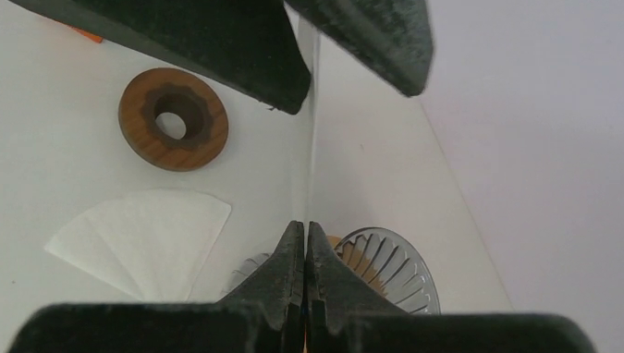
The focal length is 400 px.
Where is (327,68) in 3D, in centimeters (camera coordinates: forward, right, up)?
(54.8, 2.1, 14.7)

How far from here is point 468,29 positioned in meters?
0.57

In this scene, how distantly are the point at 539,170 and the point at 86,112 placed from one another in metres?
0.56

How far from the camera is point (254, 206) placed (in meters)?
0.41

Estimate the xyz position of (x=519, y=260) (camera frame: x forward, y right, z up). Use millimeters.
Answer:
(611, 320, -129)

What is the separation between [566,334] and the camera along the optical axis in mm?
32

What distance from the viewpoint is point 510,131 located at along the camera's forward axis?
570mm

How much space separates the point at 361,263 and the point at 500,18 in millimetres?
430

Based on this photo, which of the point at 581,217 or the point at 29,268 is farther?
the point at 581,217

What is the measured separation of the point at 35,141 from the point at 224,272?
7.50 inches

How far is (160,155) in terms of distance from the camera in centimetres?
34.5

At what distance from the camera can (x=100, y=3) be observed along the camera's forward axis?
86 mm

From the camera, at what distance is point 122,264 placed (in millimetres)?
324

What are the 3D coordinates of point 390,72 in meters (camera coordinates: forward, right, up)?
(0.077, 0.015, 0.020)

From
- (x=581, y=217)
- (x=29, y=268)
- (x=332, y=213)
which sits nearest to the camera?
(x=29, y=268)

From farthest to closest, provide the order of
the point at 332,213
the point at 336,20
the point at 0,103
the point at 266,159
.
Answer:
the point at 332,213 → the point at 266,159 → the point at 0,103 → the point at 336,20

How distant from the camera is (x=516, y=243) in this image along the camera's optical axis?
60.7cm

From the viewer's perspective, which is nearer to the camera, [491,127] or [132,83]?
[132,83]

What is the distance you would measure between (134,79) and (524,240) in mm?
568

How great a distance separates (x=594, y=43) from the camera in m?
0.48

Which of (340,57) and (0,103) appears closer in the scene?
(0,103)

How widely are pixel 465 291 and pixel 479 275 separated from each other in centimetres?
4.8
